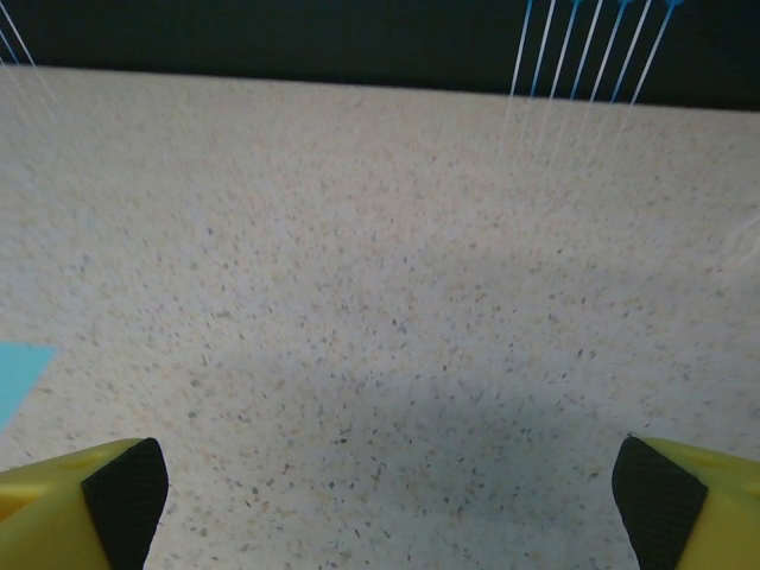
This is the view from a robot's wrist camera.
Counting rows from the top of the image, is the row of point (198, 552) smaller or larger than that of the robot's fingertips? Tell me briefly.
The row number is larger for point (198, 552).
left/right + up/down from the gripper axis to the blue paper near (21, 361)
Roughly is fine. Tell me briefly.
Shift 8 inches left and 3 inches down.
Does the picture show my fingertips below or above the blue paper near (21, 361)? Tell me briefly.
The fingertips appear below the blue paper near (21, 361) in the picture.
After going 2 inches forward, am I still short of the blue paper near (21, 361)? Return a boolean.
true
